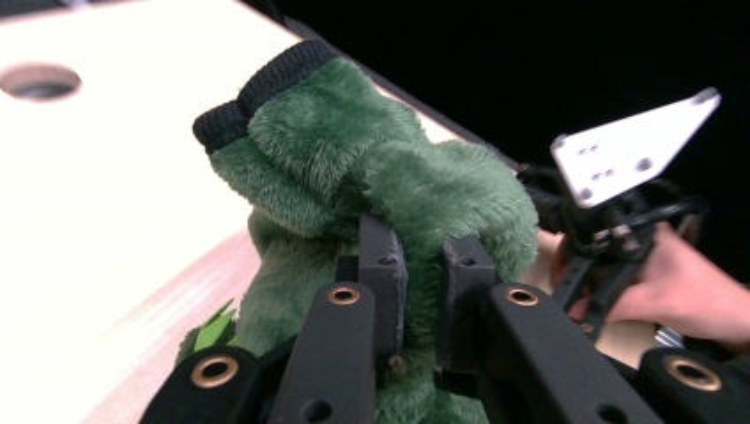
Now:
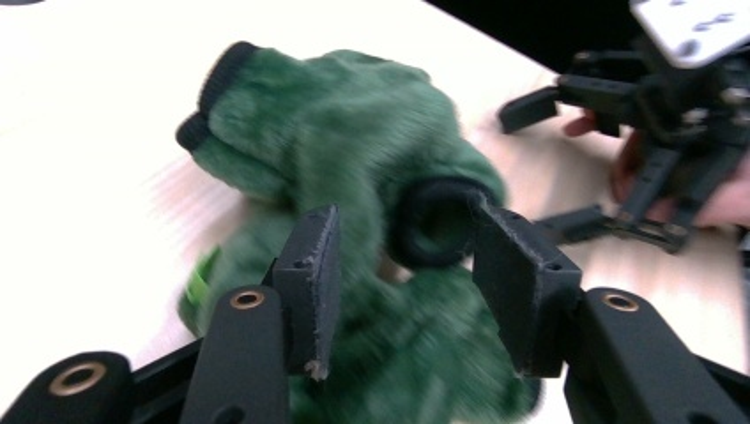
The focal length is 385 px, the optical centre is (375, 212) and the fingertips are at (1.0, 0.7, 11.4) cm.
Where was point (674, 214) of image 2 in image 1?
[586, 315]
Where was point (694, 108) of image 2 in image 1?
[601, 230]
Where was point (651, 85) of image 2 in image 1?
[569, 207]
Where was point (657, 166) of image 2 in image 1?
[575, 271]
